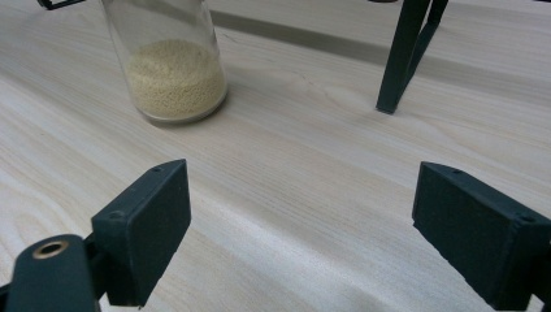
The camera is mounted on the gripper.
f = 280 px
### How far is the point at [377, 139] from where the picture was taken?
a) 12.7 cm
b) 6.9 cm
a)

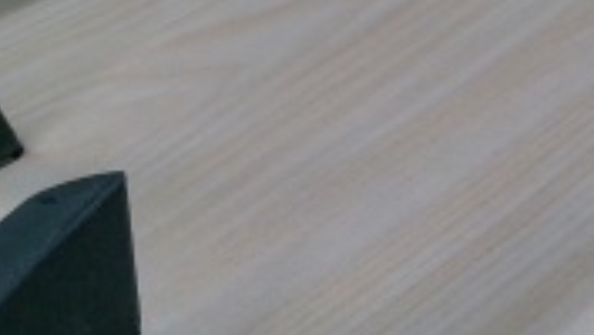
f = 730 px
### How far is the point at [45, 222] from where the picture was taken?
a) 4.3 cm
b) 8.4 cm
b)

